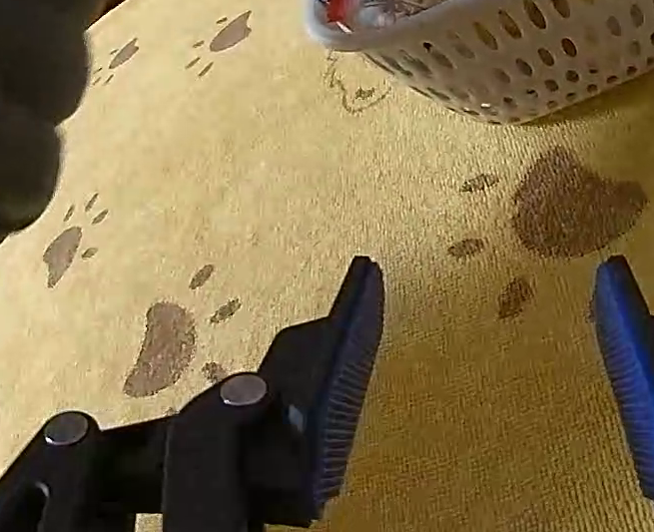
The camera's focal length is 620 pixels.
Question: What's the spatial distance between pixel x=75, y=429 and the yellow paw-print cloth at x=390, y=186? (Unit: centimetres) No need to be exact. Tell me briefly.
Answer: roughly 16 cm

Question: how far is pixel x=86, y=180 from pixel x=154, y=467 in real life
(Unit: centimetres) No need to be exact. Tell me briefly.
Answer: Approximately 34 cm.

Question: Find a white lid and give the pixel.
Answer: I can't spot any white lid.

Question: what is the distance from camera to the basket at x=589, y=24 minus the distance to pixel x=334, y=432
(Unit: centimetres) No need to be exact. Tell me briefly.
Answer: Close to 5 cm.

